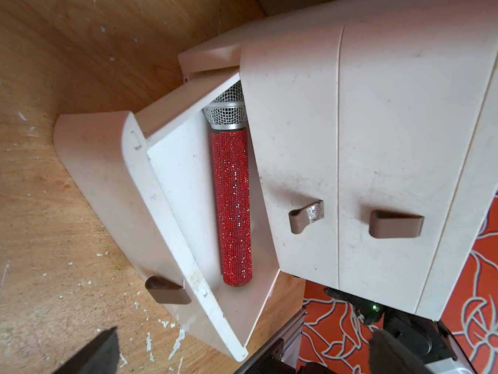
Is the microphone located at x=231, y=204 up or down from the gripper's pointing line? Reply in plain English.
The gripper should go down.
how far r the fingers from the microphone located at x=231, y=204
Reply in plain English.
The microphone lies roughly 0.192 metres from the fingertips.
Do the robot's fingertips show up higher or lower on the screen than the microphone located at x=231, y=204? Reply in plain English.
In the picture, the robot's fingertips appear lower than the microphone located at x=231, y=204.
